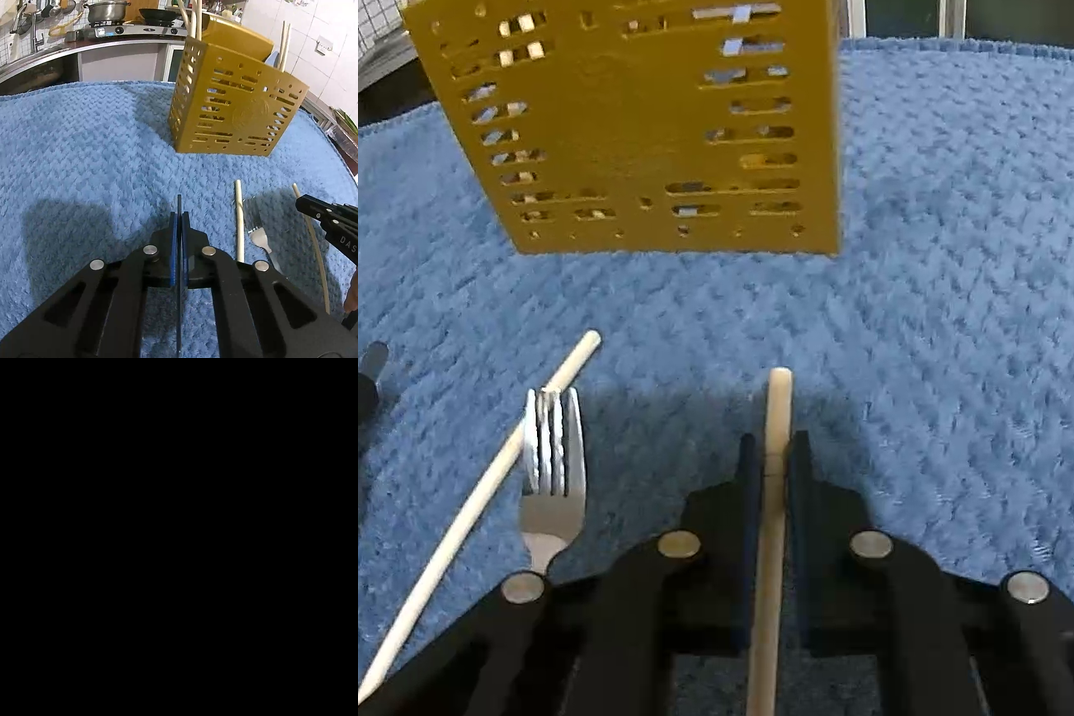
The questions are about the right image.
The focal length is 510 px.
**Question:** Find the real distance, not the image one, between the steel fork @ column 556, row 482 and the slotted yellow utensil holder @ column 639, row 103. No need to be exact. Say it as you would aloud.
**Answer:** Thirteen centimetres.

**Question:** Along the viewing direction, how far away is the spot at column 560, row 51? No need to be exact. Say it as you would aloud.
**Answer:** Fourteen centimetres.

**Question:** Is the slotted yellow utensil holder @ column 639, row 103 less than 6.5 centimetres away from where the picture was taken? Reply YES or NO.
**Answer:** NO.

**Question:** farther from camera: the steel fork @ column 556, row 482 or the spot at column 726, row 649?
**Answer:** The steel fork @ column 556, row 482.

